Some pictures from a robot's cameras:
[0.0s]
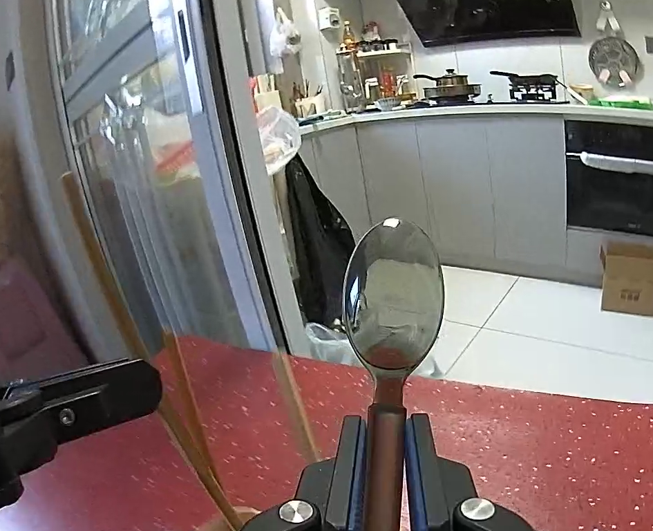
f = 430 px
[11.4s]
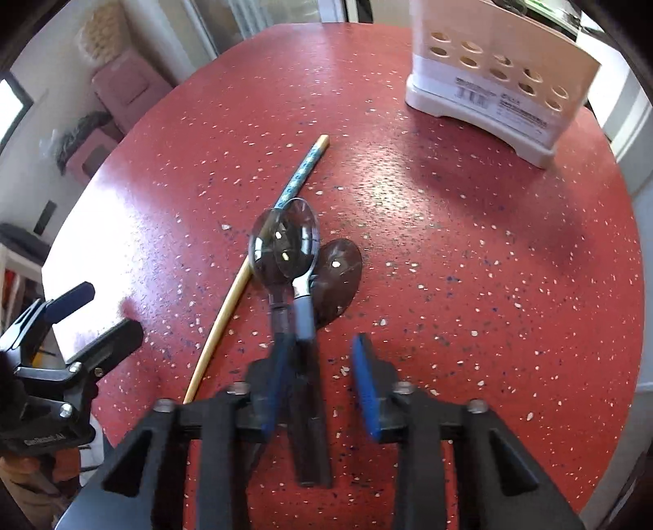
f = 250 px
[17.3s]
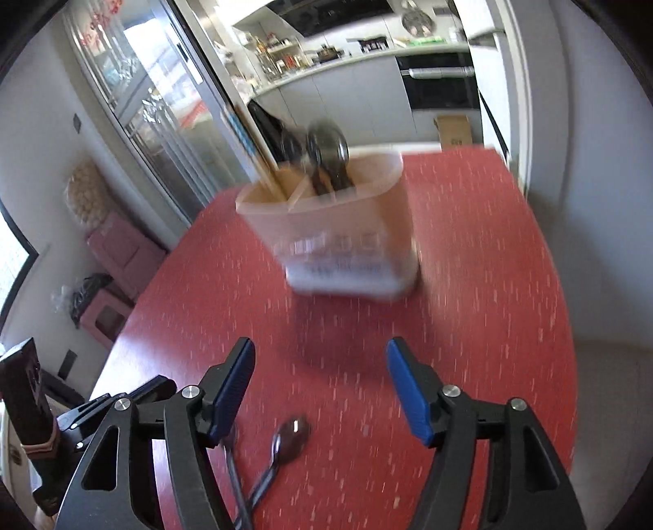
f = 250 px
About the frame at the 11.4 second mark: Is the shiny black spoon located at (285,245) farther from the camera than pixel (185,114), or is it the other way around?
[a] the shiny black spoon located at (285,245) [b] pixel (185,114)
b

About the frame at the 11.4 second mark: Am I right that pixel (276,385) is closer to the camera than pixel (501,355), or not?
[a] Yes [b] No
a

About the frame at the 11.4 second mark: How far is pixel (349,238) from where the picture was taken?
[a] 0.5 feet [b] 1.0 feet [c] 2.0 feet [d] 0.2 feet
a

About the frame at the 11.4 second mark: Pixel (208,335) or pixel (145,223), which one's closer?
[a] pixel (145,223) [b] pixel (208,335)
b

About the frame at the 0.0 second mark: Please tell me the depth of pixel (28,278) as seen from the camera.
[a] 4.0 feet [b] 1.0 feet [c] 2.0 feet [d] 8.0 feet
a

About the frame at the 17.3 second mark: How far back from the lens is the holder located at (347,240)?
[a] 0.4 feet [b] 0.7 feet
b

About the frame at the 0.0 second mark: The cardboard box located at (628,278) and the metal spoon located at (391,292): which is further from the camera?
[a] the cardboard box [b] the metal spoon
a

